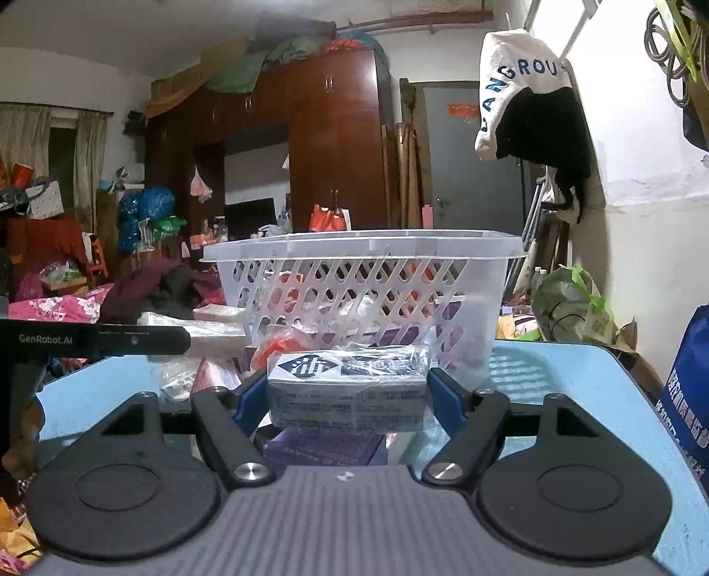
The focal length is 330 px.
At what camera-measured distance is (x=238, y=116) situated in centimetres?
254.0

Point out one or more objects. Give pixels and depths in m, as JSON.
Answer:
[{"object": "big brown wardrobe", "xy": [310, 146], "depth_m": 2.424}]

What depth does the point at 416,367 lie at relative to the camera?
127 mm

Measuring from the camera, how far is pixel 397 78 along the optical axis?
257.4cm

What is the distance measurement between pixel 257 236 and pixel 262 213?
0.26 metres

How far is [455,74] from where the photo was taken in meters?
2.39

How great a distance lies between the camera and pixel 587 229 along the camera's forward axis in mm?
1075

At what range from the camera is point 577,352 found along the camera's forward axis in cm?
30.9

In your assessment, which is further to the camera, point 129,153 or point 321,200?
point 129,153

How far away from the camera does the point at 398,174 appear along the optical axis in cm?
255.7

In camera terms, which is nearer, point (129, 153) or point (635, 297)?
point (635, 297)

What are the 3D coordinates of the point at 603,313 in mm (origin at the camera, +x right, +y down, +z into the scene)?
(667, 45, 687)

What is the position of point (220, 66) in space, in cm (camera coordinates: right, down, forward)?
(-127.5, -223.7, 244.5)

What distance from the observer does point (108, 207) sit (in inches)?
109.20

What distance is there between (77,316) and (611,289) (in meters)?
2.25

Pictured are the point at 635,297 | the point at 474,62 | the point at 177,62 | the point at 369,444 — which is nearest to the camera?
the point at 369,444

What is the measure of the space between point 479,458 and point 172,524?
60 millimetres

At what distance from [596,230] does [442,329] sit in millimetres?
1173
